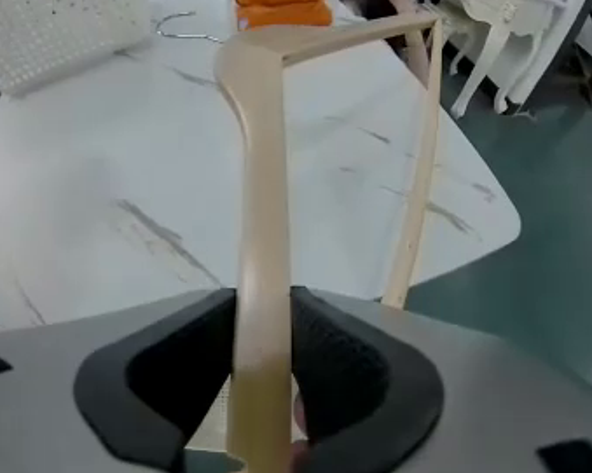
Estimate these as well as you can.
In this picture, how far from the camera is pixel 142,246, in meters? approx. 0.204m
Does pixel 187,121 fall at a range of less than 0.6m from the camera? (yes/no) yes
